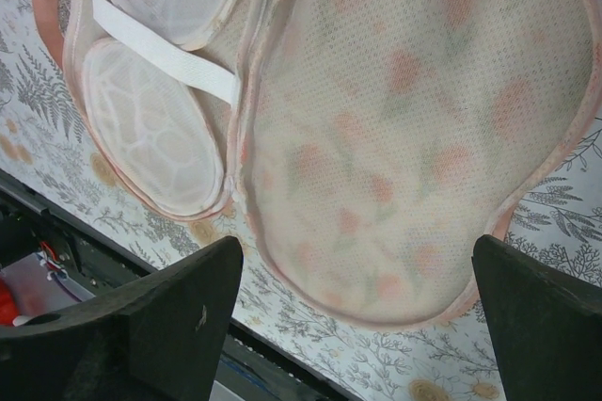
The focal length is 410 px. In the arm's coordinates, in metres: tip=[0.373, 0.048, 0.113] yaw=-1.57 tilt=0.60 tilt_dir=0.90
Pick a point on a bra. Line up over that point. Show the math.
Bra: at (356, 99)
Spot straight below the gripper: (448, 142)
Offset right in the picture ≈ -0.060 m
Offset up in the picture ≈ 0.017 m
Picture right, in the arm's axes = (cos(yaw), sin(yaw)) = (cos(-1.57), sin(-1.57)) = (0.001, -1.000)
Picture up, in the arm's axes = (-sin(yaw), cos(yaw)) = (1.000, 0.001)
Move = offset right * picture right + offset up * picture up = -0.060 * (0.001, -1.000) + 0.017 * (1.000, 0.001) = (0.017, 0.060) m
Target = tip + move = (0.373, 0.048) + (0.017, 0.060) = (0.390, 0.108) m
Length of the move = sqrt(0.017^2 + 0.060^2) = 0.062 m
Lined up already (within 0.02 m)? 0.062 >= 0.02, so no
